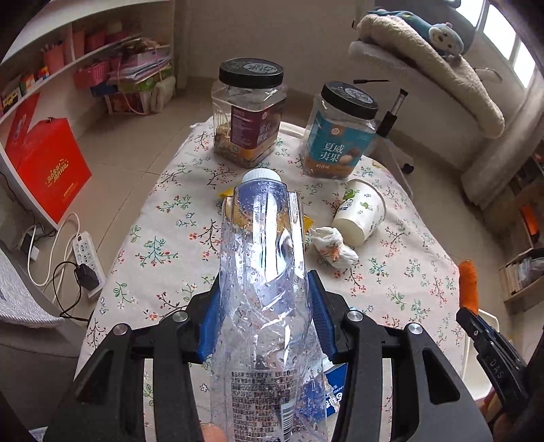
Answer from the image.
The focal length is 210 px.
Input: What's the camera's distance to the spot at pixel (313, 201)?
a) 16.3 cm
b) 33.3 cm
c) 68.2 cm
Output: b
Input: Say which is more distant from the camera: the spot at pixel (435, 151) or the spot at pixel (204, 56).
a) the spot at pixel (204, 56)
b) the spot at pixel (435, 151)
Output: b
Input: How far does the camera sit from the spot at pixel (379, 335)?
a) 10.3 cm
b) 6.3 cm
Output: b
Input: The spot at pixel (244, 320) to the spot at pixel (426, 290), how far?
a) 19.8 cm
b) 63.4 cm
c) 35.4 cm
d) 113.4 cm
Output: c
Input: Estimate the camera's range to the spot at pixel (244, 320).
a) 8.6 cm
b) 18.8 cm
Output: a
